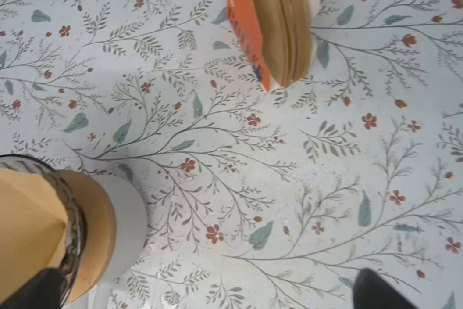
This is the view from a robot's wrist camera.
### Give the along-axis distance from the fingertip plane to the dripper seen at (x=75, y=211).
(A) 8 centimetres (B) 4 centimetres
(A) 8 centimetres

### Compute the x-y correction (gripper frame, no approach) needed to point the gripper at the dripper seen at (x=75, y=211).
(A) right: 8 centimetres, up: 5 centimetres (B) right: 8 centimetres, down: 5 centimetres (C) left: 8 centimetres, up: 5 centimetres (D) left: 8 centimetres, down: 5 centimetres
(D) left: 8 centimetres, down: 5 centimetres

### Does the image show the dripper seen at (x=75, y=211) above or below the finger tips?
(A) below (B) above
(B) above

